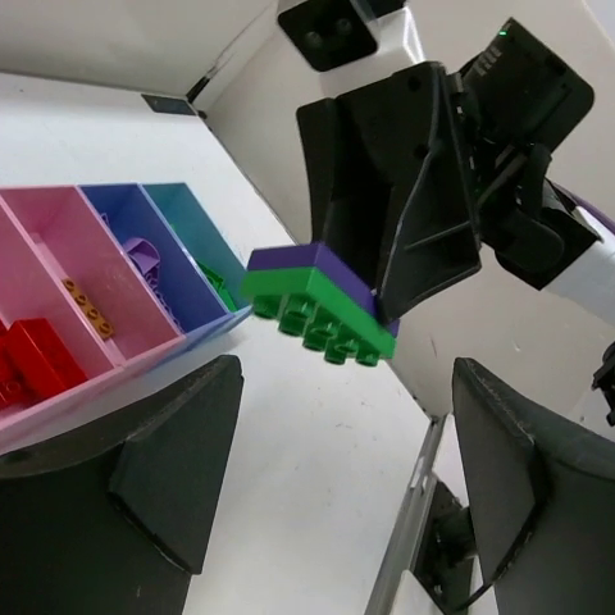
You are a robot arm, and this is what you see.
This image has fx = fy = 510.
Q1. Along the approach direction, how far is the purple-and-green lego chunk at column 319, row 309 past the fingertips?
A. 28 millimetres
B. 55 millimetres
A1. A

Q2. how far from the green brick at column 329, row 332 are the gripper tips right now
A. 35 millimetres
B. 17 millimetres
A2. A

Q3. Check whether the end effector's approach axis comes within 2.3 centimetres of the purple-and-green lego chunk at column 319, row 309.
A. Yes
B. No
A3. A

